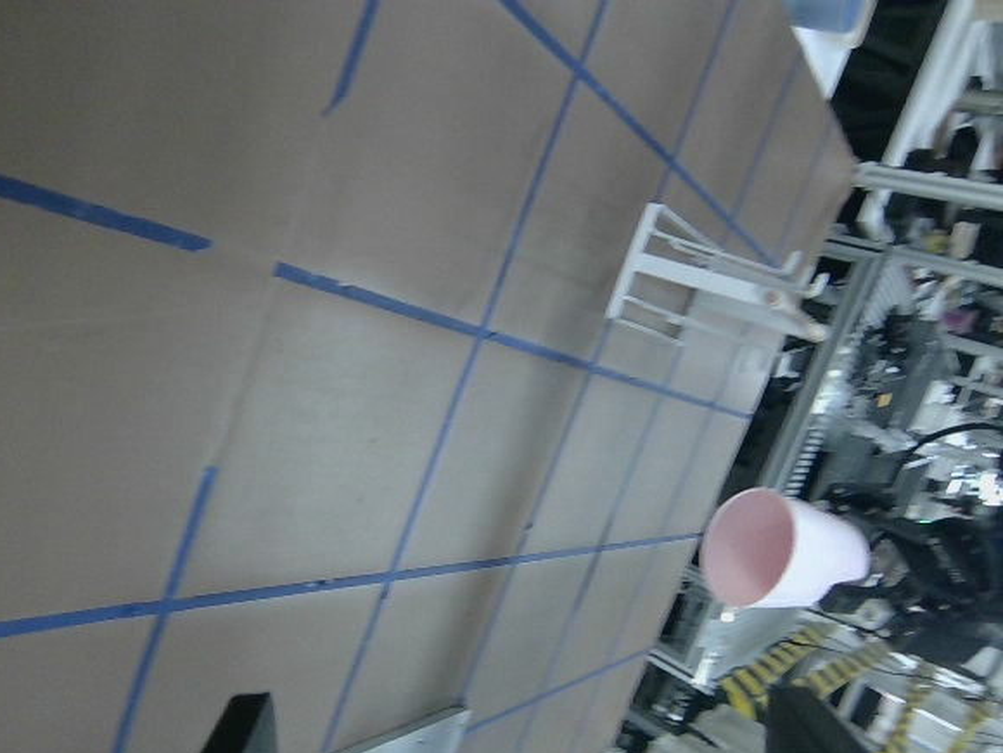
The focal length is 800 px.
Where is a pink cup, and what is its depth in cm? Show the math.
Pixel: (773, 553)
Edges: (702, 547), (867, 547)
Apparent span = 867 - 702 = 165 px
Actual span: about 11.2 cm
Depth = focal length * actual span / apparent span = 800 * 11.2 / 165 = 54.3 cm
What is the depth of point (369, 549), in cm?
71.2
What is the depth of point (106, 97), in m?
0.402
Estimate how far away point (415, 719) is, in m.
0.891
